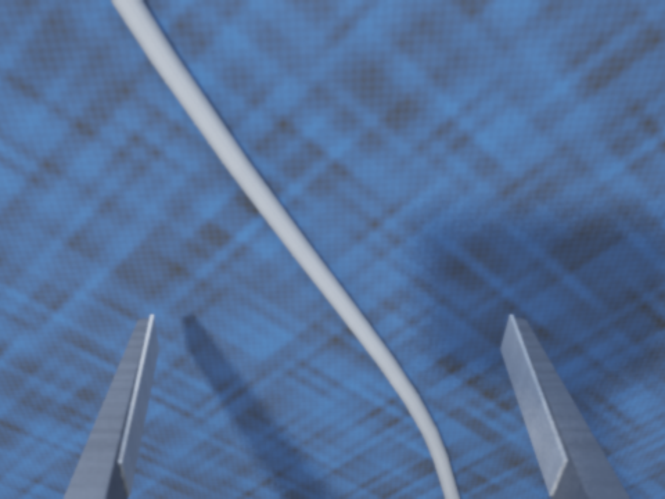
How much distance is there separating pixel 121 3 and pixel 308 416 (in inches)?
4.69

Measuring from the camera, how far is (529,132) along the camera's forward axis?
5.42 inches

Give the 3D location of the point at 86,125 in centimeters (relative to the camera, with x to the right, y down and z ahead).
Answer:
(-4.6, -2.3, 13.0)

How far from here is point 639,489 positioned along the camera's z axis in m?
0.22

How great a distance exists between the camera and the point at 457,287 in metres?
0.16

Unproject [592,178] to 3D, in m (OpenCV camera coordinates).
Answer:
(0.053, -0.015, 0.146)

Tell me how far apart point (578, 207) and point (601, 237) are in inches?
0.44

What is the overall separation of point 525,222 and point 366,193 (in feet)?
0.12

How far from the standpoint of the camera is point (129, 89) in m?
0.13

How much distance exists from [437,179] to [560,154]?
2.4 centimetres

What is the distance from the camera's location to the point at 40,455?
194 millimetres

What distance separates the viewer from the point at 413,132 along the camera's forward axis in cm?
13.6

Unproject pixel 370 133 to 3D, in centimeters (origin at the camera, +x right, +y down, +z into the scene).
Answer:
(0.7, -2.2, 13.5)

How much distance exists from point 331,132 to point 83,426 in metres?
0.11

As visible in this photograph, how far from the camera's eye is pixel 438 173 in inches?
5.60

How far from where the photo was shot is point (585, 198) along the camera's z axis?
149mm

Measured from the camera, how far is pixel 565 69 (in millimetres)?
130

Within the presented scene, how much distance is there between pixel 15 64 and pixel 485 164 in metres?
0.09
